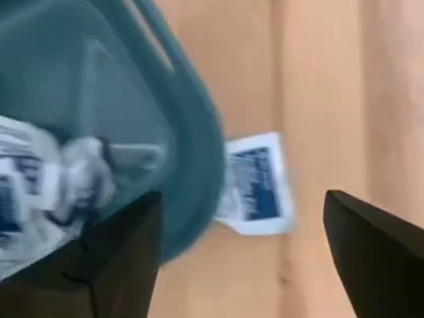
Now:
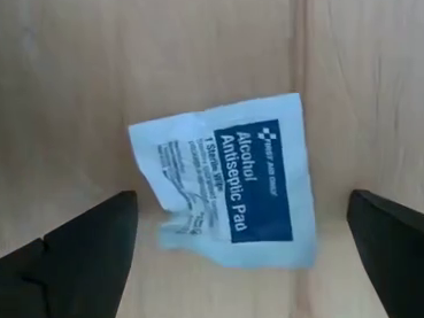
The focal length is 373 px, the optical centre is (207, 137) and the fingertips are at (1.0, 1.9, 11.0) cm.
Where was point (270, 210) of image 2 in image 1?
[265, 199]
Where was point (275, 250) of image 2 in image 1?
[268, 224]
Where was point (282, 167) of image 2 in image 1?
[270, 173]
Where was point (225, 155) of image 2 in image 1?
[239, 167]
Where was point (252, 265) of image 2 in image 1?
[255, 234]
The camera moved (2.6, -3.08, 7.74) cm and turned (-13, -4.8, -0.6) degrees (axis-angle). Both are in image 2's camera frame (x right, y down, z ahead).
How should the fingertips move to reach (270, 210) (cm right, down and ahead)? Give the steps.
Match in image 1: (265, 199)
Lens distortion: small
Without the rotation = (265, 199) rotated by (13, 4.8, 0.6) degrees = (297, 115)
Disparity in y = 115 − 210 = -95 px
Pixels from centre = 115 − 137 = -22 px
Depth = (focal length × move down − pixels from centre × move ahead) ÷ disparity = (373 × (-3.08) − (-22) × 7.74) ÷ (-95) = (-1148.84 − (-170.28)) ÷ (-95) = -978.56 ÷ (-95) = 10.3 cm
Right of the camera = (x − centre x) × depth ÷ focal length = (270 − 207) × 10.3 ÷ 373 = 1.7 cm
Down from the camera = (y − centre y) × depth ÷ focal length = (210 − 137) × 10.3 ÷ 373 = 2.0 cm
From the fingertips = (right, down, depth) − fingertips = (1.7, 2.0, 10.3) − (1.0, 1.9, 11.0) = (0.7, 0.1, -0.7) cm
Is that point where the fingertips would close? yes
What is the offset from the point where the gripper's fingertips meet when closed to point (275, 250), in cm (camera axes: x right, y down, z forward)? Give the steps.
Match in image 1: (268, 224)
Lens distortion: small
Without the rotation = (268, 224) rotated by (13, 4.8, 0.6) degrees = (298, 139)
Disparity in y = 139 − 250 = -111 px
Pixels from centre = 139 − 137 = 2 px
Depth = (focal length × move down − pixels from centre × move ahead) ÷ disparity = (373 × (-3.08) − 2 × 7.74) ÷ (-111) = (-1148.84 − 15.48) ÷ (-111) = -1164.32 ÷ (-111) = 10.5 cm
Right of the camera = (x − centre x) × depth ÷ focal length = (275 − 207) × 10.5 ÷ 373 = 1.9 cm
Down from the camera = (y − centre y) × depth ÷ focal length = (250 − 137) × 10.5 ÷ 373 = 3.2 cm
From the fingertips = (right, down, depth) − fingertips = (1.9, 3.2, 10.5) − (1.0, 1.9, 11.0) = (0.9, 1.3, -0.5) cm
Is that point where the fingertips would close? maybe
